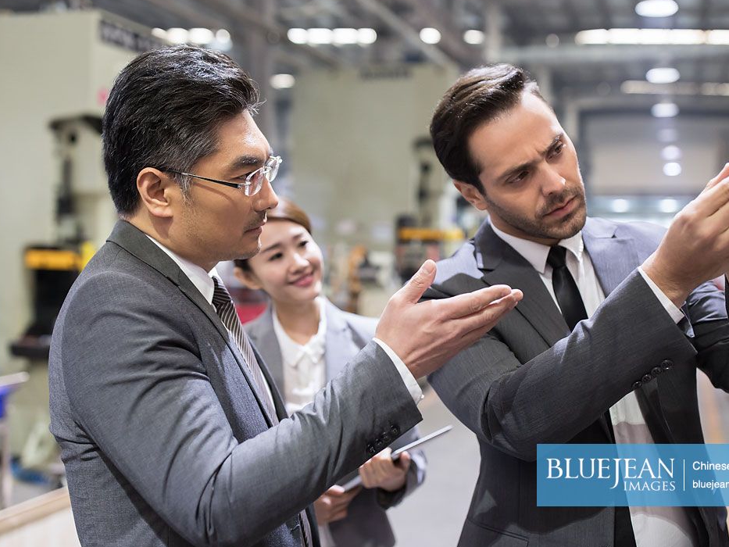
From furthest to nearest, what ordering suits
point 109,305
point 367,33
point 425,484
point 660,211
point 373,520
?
point 660,211, point 367,33, point 425,484, point 373,520, point 109,305

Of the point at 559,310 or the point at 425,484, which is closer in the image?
the point at 559,310

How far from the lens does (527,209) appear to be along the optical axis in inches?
50.5

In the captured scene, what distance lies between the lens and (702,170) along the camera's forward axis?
598 inches

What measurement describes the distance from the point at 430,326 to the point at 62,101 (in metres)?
3.70

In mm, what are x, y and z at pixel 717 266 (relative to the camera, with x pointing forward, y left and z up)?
(933, -430, 8)

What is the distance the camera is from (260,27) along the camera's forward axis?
566 cm

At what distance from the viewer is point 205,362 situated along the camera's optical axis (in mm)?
1053

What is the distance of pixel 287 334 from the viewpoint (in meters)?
2.18

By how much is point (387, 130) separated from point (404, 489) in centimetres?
534

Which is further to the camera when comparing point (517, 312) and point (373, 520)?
point (373, 520)

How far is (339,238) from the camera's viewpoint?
277 inches

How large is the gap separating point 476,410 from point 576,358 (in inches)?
8.4

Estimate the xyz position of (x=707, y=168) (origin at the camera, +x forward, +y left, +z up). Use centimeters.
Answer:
(1518, -680, 208)

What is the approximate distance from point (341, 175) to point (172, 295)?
599 centimetres

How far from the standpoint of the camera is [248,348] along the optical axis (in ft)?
4.34

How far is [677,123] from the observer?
620 inches

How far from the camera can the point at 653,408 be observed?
1.20 m

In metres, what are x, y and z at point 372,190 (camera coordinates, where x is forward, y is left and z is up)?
(6.88, -0.07, 0.74)

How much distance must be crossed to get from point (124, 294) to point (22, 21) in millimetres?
3759

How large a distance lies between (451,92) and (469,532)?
763mm

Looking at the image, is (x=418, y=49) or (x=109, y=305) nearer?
(x=109, y=305)

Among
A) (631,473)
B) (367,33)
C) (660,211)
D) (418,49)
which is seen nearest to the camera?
(631,473)
